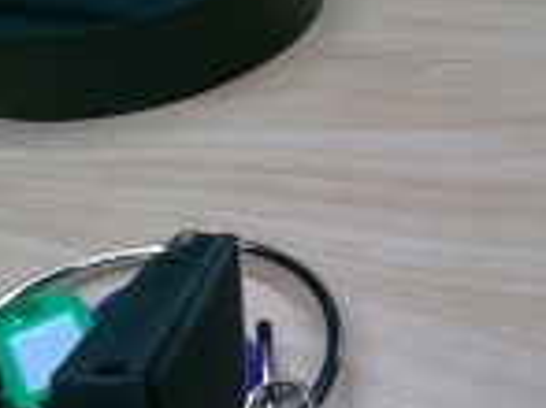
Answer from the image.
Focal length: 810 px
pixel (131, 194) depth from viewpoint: 23.5 centimeters
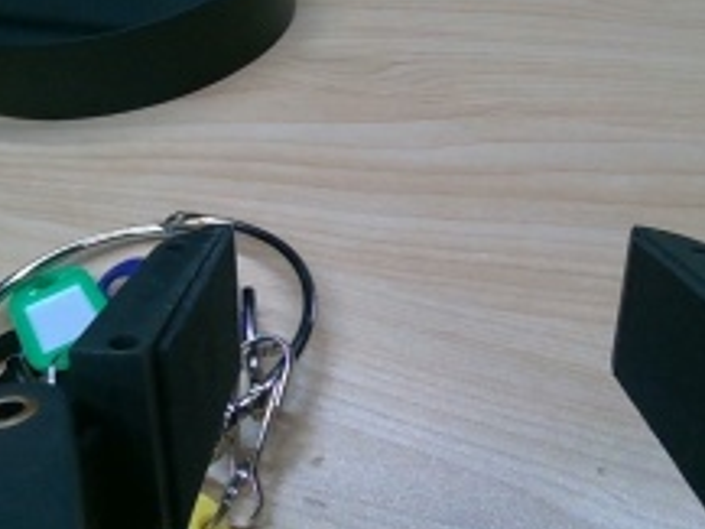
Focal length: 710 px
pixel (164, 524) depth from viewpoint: 7.5 centimeters
